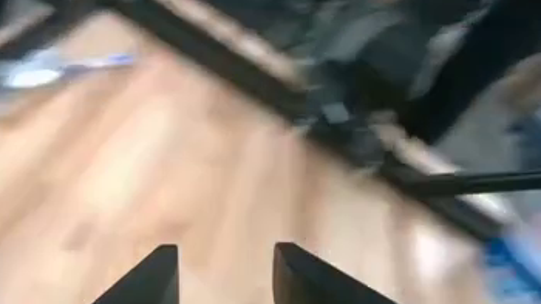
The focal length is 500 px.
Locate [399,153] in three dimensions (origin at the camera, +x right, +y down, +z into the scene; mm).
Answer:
(178, 3, 751)

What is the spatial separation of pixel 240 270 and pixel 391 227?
275 mm

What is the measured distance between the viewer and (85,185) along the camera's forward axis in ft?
1.347

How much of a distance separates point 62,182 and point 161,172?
0.348 ft

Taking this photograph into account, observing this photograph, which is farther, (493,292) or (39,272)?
(493,292)

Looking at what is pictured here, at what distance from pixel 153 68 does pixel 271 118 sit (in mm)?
172

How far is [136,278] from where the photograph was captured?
0.273 feet

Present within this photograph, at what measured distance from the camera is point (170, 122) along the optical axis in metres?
0.545

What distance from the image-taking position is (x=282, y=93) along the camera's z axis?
2.349 feet

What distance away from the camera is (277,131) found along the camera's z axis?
66.4 cm

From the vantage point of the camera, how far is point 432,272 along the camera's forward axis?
63.6 centimetres

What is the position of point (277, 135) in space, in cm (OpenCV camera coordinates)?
(0.6, -2.1, 65.8)

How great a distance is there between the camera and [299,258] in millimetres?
98

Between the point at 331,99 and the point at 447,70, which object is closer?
the point at 331,99

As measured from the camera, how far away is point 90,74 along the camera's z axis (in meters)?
0.524

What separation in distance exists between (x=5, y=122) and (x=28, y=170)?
2.18 inches

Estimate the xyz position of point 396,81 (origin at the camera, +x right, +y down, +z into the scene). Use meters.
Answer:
(0.147, -0.085, 0.640)

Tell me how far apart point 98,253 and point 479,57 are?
2.057m

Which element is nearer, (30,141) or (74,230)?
(74,230)

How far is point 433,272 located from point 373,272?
0.112 meters

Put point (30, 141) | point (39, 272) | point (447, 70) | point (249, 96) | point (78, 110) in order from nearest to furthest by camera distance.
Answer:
point (39, 272)
point (30, 141)
point (78, 110)
point (249, 96)
point (447, 70)

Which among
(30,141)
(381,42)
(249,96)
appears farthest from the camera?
(249,96)

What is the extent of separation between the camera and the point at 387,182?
72.7cm
